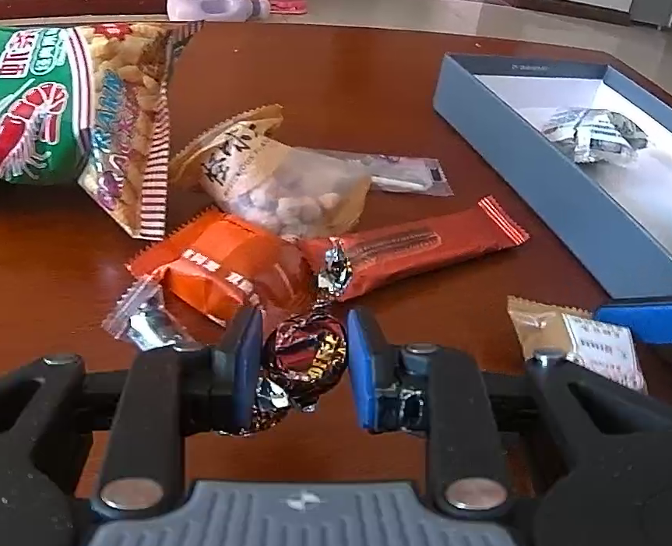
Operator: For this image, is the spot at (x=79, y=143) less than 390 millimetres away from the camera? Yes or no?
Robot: yes
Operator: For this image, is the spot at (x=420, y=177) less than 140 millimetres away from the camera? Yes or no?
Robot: no
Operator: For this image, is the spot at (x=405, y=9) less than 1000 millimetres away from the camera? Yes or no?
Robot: no
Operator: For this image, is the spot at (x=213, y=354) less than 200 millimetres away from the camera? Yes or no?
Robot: yes
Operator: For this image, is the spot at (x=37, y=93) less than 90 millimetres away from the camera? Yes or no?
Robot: no
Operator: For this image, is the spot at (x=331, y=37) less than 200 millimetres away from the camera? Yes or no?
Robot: no
